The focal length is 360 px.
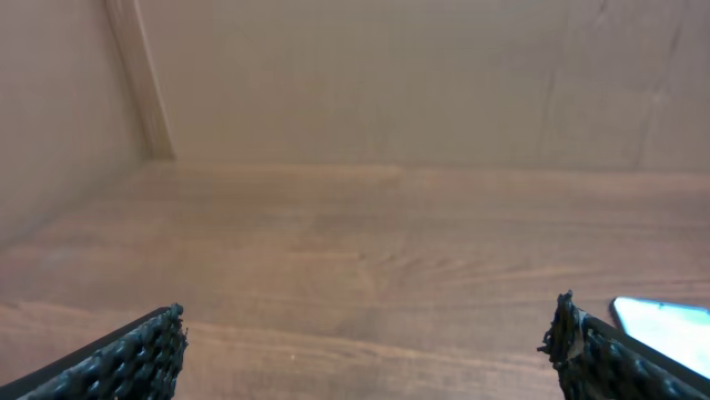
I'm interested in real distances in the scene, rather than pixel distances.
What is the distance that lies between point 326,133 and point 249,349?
0.40 meters

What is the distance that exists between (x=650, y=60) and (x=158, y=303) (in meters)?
0.69

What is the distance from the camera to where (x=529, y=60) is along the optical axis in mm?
519

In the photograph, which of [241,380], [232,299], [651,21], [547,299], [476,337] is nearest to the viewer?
[241,380]

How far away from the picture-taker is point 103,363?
0.06m

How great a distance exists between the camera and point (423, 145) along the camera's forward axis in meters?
0.61

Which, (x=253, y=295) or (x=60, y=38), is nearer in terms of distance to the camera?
(x=253, y=295)

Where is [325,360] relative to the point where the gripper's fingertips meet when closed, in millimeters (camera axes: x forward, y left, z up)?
(202, 24, -98)

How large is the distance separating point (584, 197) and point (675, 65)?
0.718 feet

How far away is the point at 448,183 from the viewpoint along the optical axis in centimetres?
56.0

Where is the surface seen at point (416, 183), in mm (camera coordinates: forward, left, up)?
(567, -95, 27)

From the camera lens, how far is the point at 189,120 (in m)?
0.67

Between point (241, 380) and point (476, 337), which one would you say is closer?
point (241, 380)

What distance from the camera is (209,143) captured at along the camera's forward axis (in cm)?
68.1

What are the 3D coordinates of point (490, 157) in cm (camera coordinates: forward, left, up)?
(59.8, -22.4, 7.2)

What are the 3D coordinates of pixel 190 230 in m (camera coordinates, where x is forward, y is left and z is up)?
(0.486, 0.224, -0.040)

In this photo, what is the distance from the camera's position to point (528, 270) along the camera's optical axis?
0.38 m

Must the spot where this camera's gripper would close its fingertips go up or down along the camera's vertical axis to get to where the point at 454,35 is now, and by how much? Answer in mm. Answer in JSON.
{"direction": "up", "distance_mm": 273}

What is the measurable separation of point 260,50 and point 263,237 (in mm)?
313

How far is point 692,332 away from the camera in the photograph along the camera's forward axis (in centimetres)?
28.8

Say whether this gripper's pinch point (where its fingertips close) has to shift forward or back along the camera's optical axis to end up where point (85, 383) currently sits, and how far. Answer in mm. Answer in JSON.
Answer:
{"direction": "back", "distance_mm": 36}

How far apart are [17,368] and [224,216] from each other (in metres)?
0.26

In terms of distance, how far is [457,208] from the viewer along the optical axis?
1.628ft

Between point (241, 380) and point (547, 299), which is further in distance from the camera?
point (547, 299)

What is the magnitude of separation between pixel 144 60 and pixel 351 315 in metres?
0.58

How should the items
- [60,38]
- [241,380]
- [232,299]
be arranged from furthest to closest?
[60,38] → [232,299] → [241,380]

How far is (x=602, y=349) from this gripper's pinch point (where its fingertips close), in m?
0.06
